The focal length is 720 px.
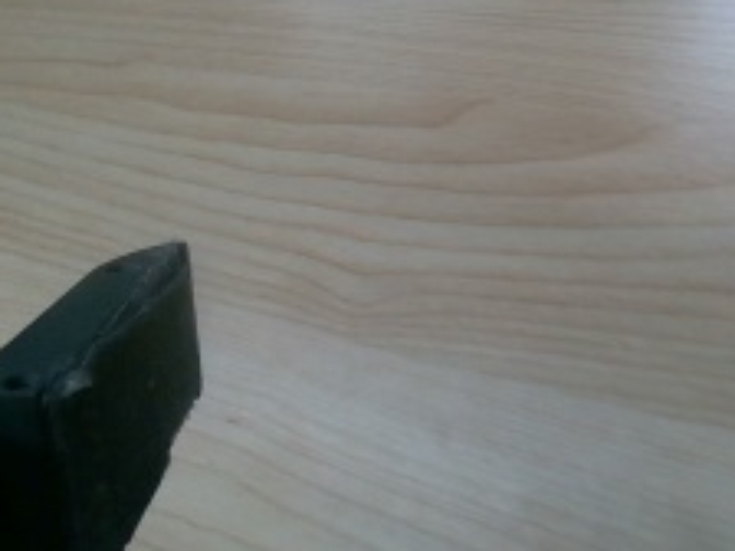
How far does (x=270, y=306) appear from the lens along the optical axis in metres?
0.183

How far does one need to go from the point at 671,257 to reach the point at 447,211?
0.057m

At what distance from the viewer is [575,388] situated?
151 mm

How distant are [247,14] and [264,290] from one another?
0.421ft

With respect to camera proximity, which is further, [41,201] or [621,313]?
[41,201]

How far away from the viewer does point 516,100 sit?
20.5cm

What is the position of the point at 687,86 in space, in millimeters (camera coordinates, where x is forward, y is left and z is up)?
(193, -90, 53)

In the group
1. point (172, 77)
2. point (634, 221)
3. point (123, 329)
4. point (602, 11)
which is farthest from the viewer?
point (172, 77)

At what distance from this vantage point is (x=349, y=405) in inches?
6.36

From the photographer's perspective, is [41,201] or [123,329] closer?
[123,329]

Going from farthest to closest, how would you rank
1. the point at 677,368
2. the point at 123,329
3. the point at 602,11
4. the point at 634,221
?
the point at 602,11, the point at 634,221, the point at 677,368, the point at 123,329

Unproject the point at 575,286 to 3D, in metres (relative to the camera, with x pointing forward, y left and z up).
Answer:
(0.164, -0.049, -0.003)

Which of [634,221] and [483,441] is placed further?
[634,221]

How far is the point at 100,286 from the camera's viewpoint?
0.284 ft

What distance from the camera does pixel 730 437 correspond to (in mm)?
137

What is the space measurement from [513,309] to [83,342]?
0.362 feet

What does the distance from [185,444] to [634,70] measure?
0.158 m

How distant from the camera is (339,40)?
24.1 centimetres

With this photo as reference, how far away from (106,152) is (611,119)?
15.7 centimetres

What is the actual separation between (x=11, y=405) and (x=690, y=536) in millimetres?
117

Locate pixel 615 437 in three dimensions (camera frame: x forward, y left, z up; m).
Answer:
(0.143, -0.050, -0.033)

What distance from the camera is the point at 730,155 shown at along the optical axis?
6.91 inches

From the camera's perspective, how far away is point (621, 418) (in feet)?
0.475
